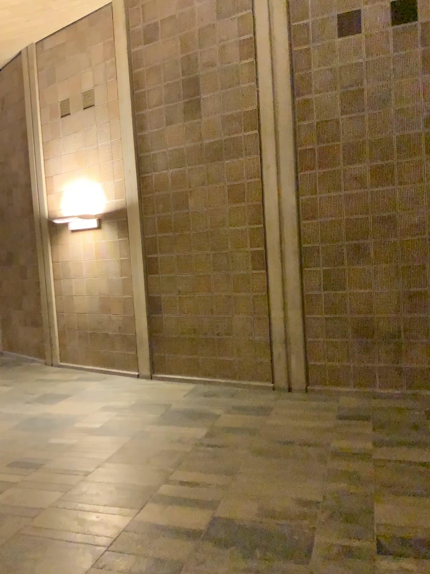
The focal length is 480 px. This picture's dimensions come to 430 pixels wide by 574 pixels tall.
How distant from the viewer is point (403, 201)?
183 inches

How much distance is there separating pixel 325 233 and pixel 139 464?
9.56 feet

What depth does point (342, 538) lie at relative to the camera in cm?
248

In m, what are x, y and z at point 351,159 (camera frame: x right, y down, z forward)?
(1.39, -1.23, 4.80)

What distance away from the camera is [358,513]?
2701 mm

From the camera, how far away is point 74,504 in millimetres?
2977

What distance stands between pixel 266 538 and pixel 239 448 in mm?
1186

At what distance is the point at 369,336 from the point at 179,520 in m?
2.89

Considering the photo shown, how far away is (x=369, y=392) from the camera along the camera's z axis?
4859 millimetres

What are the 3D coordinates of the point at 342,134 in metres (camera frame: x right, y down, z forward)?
(1.31, -1.49, 4.84)

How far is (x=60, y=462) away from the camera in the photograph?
3.62 meters

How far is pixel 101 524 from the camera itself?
2734 mm

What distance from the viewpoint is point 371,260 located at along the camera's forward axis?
4.80 m

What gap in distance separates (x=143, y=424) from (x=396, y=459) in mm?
2174

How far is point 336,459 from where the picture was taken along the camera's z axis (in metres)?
3.40

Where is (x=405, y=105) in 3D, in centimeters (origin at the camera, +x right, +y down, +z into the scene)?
(184, -169, 458)

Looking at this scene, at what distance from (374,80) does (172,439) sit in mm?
3894
